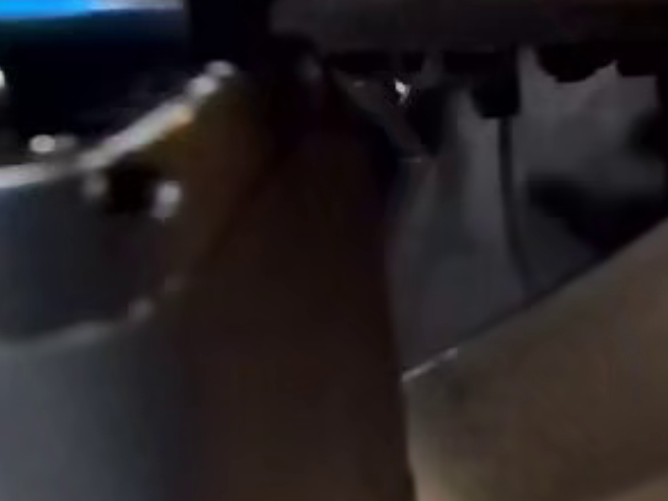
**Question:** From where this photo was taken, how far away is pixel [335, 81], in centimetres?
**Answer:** The depth is 6.5 centimetres.

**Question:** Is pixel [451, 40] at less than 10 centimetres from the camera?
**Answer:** yes

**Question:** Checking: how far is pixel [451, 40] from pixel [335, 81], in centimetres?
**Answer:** They're about 1.2 centimetres apart.

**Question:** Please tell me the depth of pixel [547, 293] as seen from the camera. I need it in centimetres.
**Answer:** Somewhere near 9.3 centimetres.

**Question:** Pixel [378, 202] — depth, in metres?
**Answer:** About 0.073 metres from the camera.

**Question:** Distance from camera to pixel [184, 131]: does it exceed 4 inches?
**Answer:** no

